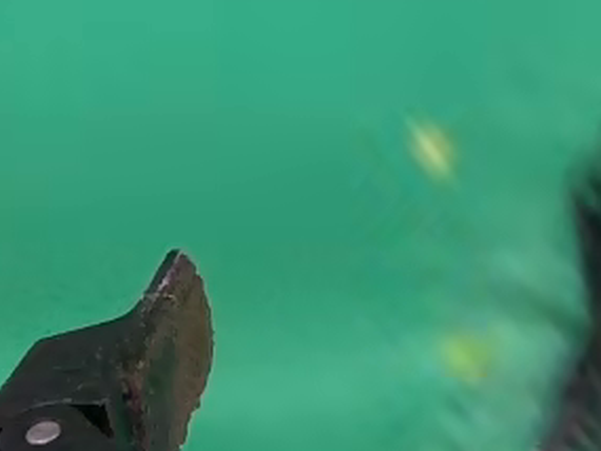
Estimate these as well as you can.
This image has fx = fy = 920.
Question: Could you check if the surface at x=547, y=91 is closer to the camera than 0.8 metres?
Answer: Yes

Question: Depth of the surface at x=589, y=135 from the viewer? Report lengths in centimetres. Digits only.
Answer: 31.7

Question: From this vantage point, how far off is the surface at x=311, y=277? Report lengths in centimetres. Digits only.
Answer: 30.7

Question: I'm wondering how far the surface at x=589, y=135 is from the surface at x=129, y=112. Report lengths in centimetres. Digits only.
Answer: 15.9

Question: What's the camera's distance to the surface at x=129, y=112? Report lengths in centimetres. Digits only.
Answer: 32.2

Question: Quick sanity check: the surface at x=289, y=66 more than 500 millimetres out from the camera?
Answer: No

